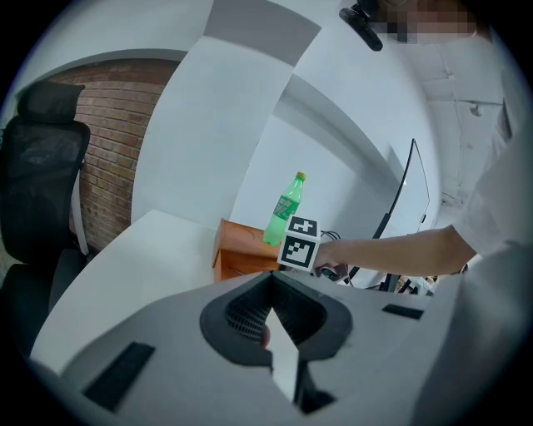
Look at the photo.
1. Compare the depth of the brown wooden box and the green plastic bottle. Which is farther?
green plastic bottle
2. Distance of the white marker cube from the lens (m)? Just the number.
0.202
